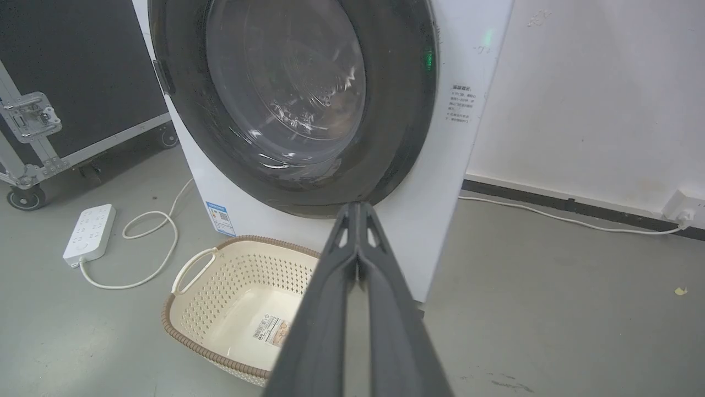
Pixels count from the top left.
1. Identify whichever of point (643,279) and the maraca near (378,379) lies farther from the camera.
can't see any maraca
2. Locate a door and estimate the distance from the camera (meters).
(287,82), 0.474 meters
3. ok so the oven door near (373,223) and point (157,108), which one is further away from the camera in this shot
not in the image
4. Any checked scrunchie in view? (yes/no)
no
